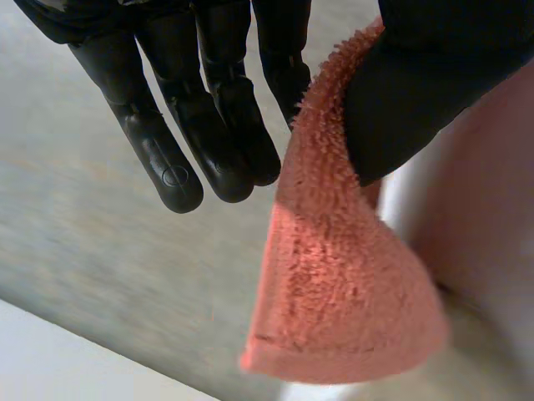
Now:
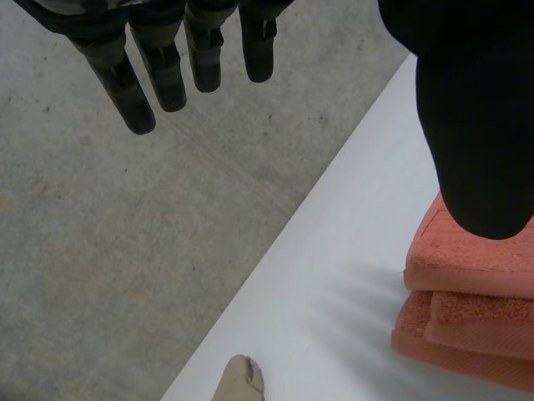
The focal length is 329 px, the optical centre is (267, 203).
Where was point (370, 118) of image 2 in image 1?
out of view
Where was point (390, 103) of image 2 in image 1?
out of view
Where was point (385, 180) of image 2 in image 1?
out of view
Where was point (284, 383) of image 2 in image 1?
out of view
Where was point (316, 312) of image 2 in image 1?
out of view
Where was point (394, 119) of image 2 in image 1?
out of view
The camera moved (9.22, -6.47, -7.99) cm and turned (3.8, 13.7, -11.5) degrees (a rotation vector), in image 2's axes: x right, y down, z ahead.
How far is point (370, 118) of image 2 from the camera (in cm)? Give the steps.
Same point in image 1: out of view, so can't triangulate
Estimated depth ≈ 70.1 cm
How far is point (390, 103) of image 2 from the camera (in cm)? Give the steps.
Same point in image 1: out of view, so can't triangulate
Estimated depth ≈ 65.0 cm
